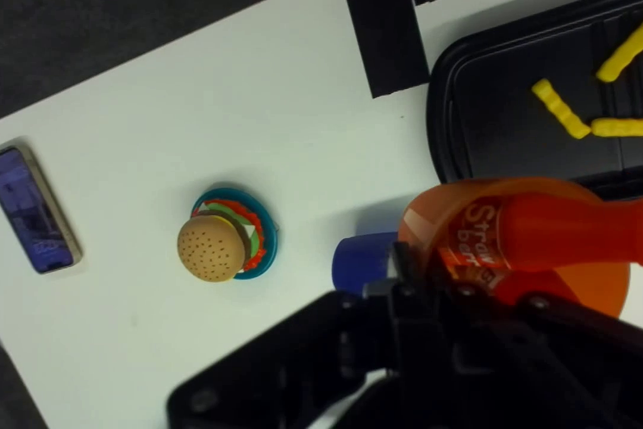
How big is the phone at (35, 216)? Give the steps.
Real span: about 14.9 cm
Edges: (1, 149), (61, 268)
Span in pixels = sqrt((61 - 1)^2 + (268 - 149)^2) = 133 px
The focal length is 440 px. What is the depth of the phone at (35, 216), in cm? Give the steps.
Distance = focal length * real span / span in pixels = 440 * 14.9 / 133 = 49.3 cm
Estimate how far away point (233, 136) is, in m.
0.415
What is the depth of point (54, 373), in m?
0.615
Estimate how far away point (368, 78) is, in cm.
36.4
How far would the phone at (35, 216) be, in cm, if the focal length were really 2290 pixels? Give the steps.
Distance = focal length * real span / span in pixels = 2290 * 14.9 / 133 = 256.5 cm
